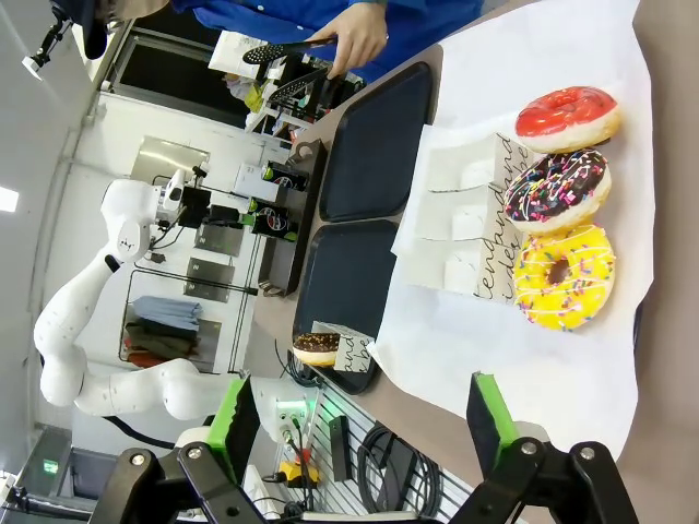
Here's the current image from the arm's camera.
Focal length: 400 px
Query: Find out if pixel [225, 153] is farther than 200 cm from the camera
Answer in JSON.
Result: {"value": true}
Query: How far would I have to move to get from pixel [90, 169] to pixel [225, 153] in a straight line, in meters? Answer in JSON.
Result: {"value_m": 1.61}
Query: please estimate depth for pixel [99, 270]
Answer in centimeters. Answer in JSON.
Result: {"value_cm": 74}
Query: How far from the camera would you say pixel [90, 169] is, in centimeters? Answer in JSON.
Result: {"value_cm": 366}
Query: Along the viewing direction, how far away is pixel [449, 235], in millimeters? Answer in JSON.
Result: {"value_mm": 398}
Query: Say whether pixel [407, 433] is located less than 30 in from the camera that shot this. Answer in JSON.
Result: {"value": true}
